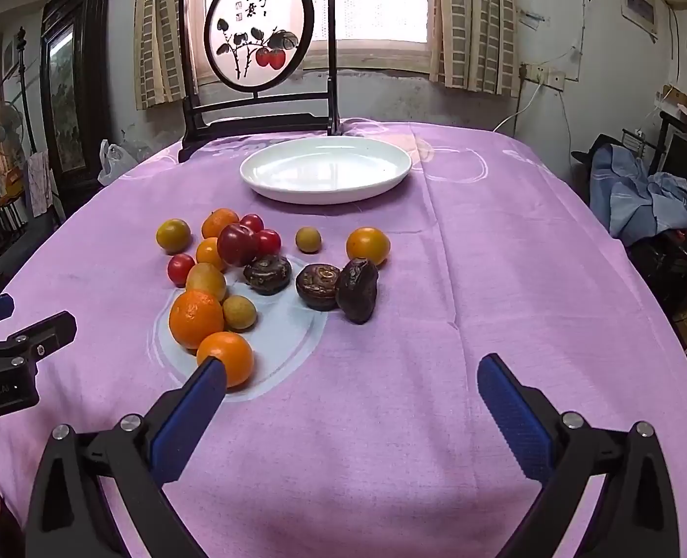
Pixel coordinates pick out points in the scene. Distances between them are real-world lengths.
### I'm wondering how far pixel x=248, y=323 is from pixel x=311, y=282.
approx. 2.3 in

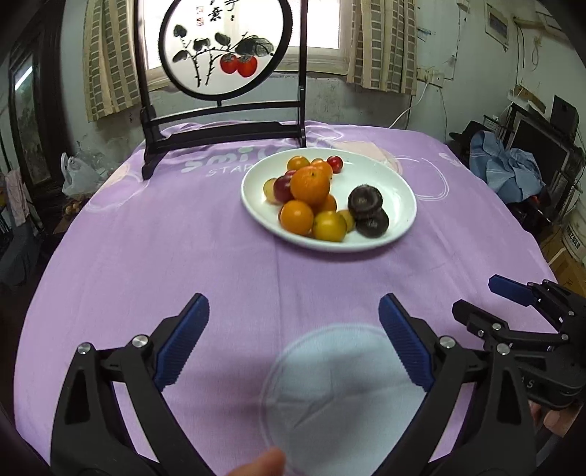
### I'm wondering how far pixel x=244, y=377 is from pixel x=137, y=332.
approx. 4.8 in

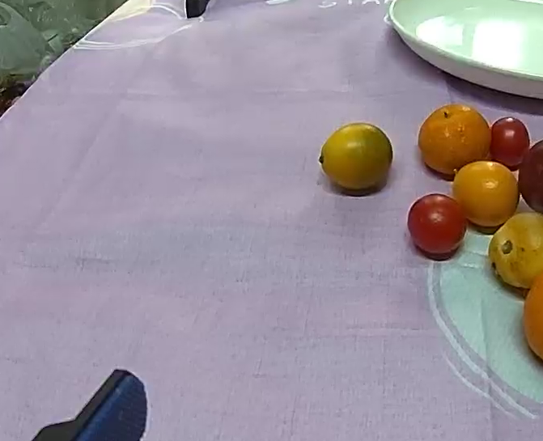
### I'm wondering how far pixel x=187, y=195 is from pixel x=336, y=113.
approx. 4.8 in

